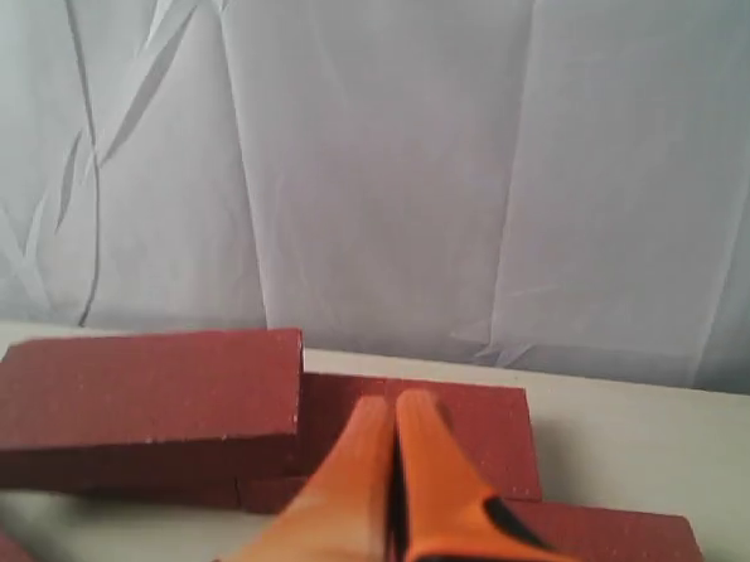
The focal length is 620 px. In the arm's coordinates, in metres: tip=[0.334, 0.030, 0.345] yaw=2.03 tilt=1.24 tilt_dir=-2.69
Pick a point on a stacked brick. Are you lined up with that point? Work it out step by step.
Stacked brick: pixel (150, 389)
Where the gripper would land, going straight down: below the image
Gap right in the image ≈ -0.180 m
Gap up in the image ≈ 0.240 m
Image right, in the arm's axes = (cos(yaw), sin(yaw)) = (cos(2.03), sin(2.03)) = (-0.443, 0.896)
Image up, in the arm's axes = (-sin(yaw), cos(yaw)) = (-0.896, -0.443)
Move = gap right × image right + gap up × image up = -0.180 × (-0.443, 0.896) + 0.240 × (-0.896, -0.443) = (-0.135, -0.268) m
Target = tip + move = (0.334, 0.030) + (-0.135, -0.268) = (0.199, -0.238) m
Distance to move = √((-0.135)² + (-0.268)²) = 0.300 m
Lined up (within 0.02 m)? 0.300 ≥ 0.02, so no
